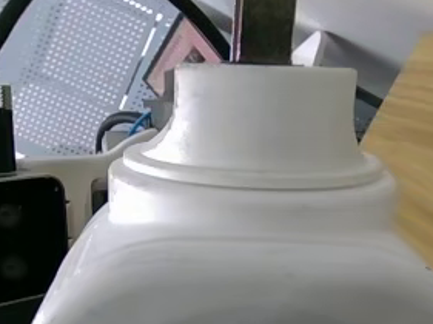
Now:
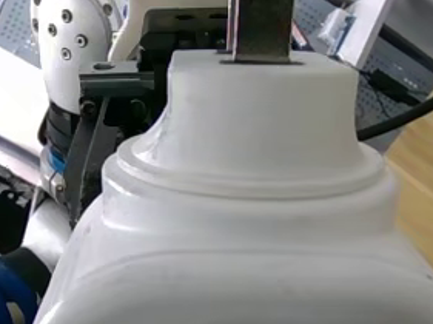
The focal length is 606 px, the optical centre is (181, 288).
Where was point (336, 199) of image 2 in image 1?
moved
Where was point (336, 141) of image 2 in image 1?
on the gripper
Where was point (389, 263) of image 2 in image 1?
on the gripper
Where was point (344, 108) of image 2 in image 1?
on the gripper
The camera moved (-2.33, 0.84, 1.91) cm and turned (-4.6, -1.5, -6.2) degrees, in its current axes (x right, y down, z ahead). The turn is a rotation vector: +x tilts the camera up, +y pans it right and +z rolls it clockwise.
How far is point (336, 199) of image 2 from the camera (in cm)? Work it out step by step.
Match in image 1: it moved, so can't triangulate
Depth by eye ≈ 6.8 cm
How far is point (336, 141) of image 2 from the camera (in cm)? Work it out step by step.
Match in image 1: it moves with the camera, so can't triangulate
Depth by eye ≈ 6.8 cm
